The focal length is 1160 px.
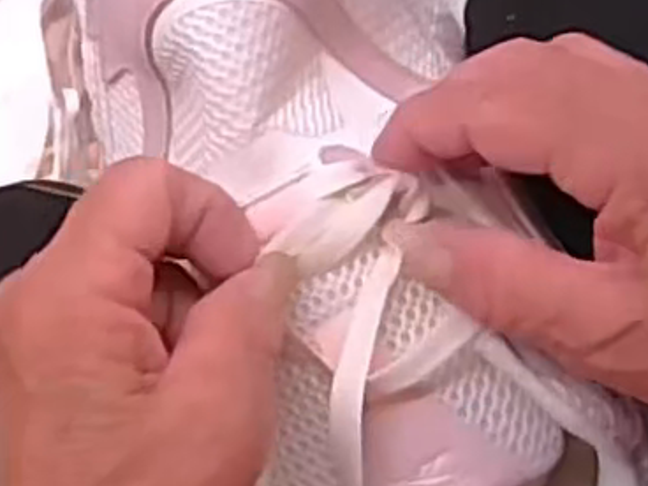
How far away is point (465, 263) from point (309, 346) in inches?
2.00

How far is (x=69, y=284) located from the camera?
0.246 metres

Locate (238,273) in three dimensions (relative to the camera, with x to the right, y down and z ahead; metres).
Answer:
(-0.021, 0.008, 0.286)

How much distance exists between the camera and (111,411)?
0.775 feet

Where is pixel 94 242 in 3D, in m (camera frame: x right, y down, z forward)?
(-0.049, 0.000, 0.252)

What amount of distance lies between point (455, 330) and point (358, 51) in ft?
0.294

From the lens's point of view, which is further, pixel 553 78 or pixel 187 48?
pixel 187 48

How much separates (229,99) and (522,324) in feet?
0.324

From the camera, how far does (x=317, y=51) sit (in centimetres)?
31.8

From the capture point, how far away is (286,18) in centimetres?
30.4

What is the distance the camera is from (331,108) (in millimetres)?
316

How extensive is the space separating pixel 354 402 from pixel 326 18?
0.106 m

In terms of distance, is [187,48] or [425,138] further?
[187,48]

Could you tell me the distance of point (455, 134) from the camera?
26.3 cm

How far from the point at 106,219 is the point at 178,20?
0.072 meters

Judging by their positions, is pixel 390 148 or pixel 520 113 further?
pixel 390 148

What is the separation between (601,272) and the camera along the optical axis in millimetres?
253

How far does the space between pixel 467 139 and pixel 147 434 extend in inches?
3.76

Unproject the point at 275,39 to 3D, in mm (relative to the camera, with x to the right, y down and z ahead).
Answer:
(-12, -53, 303)

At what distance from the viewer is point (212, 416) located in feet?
0.787

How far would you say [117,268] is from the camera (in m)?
0.251
